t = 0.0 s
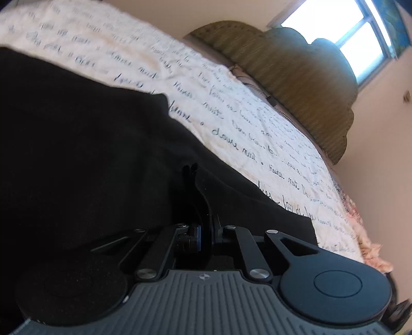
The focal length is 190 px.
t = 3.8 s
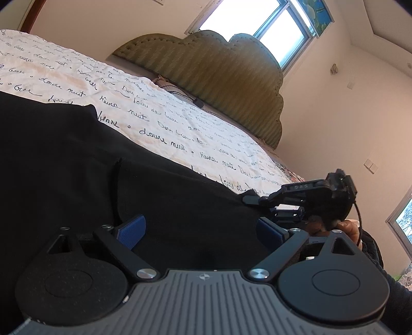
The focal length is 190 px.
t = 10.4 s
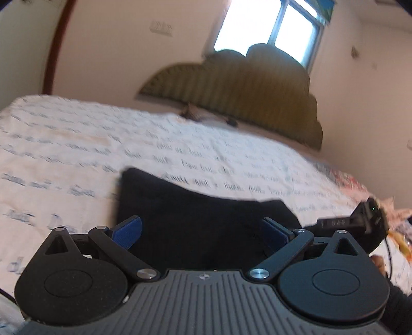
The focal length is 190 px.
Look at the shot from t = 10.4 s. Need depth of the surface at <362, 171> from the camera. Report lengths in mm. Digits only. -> 1650
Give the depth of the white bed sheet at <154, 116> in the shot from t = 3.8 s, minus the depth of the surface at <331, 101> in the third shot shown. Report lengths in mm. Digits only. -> -1514
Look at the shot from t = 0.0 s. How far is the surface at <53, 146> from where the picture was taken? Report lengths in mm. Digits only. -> 101
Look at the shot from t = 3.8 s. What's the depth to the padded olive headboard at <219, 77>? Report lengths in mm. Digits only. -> 1511
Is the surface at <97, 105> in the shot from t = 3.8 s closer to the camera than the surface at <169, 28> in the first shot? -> yes
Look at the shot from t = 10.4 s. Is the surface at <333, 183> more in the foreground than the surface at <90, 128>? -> no
